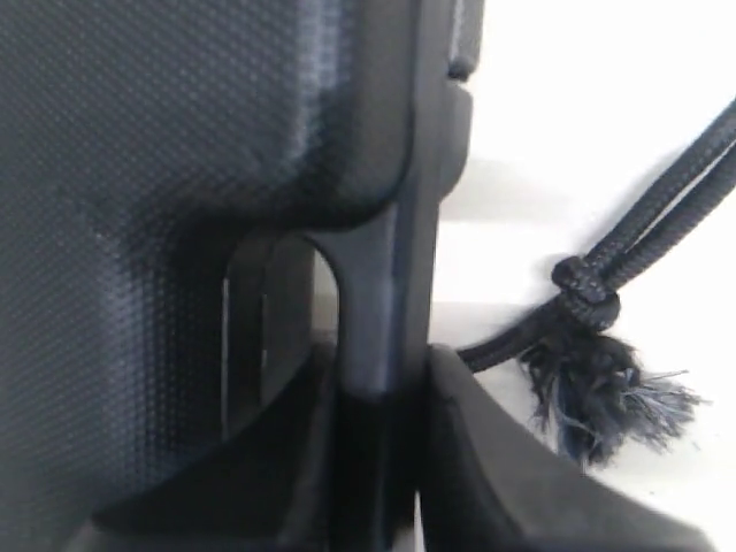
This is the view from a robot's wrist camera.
Input: Farther one, the spot at 144,349 or the spot at 671,222?
Output: spot at 671,222
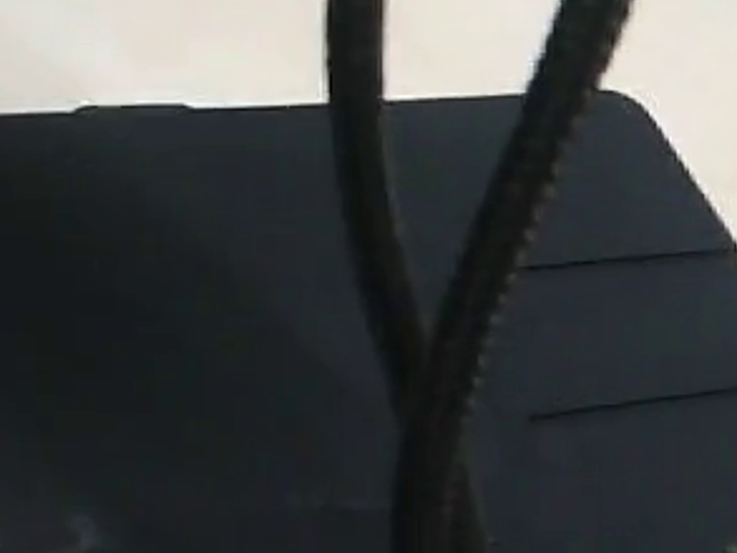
Input: Farther one, the spot at 587,202 or the spot at 335,408?
Output: spot at 587,202
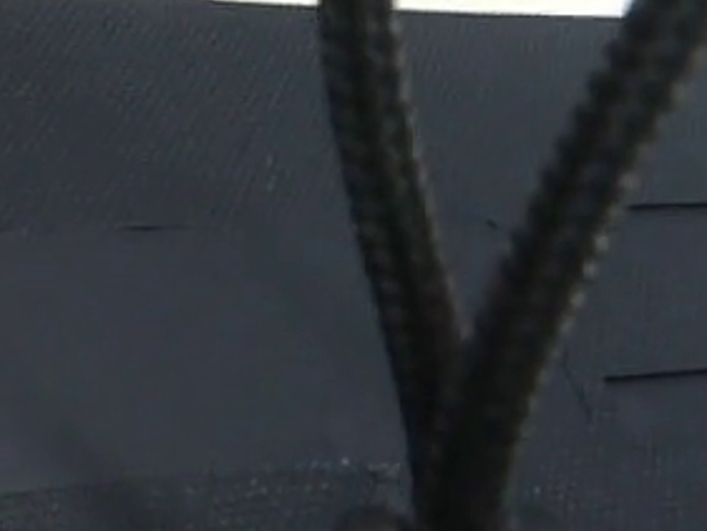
Input: Farther one, the spot at 449,356 or the spot at 23,69?
Output: spot at 23,69
